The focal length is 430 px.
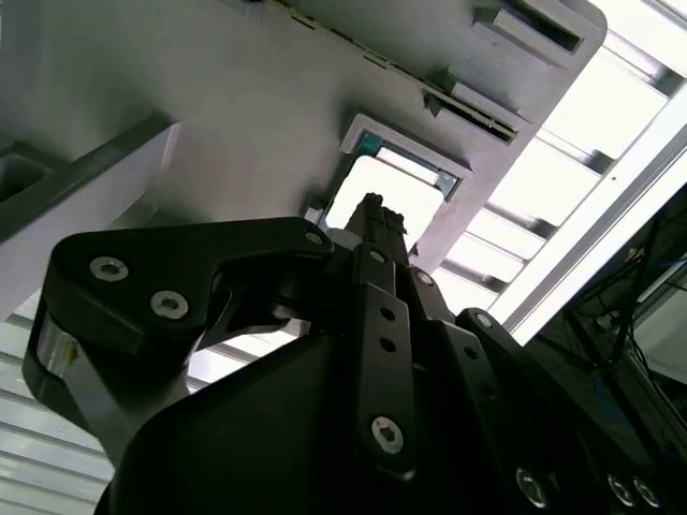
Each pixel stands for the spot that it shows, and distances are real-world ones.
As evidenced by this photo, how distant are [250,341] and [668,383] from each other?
149.0 cm

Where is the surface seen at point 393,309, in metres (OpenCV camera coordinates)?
(0.012, 0.012, 0.096)

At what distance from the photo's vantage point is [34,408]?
12.16 inches

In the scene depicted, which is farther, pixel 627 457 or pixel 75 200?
pixel 75 200

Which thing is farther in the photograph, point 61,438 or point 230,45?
point 61,438

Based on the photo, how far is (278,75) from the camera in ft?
0.580

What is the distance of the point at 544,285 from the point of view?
235 millimetres

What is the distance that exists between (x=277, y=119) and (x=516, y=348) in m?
0.134

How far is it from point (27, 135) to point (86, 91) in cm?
4.0

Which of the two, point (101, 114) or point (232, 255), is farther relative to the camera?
point (101, 114)

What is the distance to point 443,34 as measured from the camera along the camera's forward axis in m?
0.165

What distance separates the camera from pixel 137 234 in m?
0.085

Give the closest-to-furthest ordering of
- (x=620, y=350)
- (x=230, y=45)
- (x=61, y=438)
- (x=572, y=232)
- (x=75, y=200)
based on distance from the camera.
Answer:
(x=75, y=200), (x=230, y=45), (x=572, y=232), (x=61, y=438), (x=620, y=350)

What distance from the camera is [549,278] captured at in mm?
232

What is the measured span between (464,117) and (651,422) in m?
0.984

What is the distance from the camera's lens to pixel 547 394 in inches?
3.79

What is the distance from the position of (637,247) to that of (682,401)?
0.595 m

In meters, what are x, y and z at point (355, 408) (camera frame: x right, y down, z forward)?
(0.002, 0.023, 0.065)

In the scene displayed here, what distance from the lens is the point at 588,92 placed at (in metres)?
0.181

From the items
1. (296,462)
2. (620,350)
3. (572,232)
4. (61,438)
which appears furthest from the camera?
(620,350)

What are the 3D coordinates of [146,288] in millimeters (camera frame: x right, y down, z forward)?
(-34, 6, 75)

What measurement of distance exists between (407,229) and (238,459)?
0.150 metres

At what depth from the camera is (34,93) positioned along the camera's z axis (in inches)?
7.28
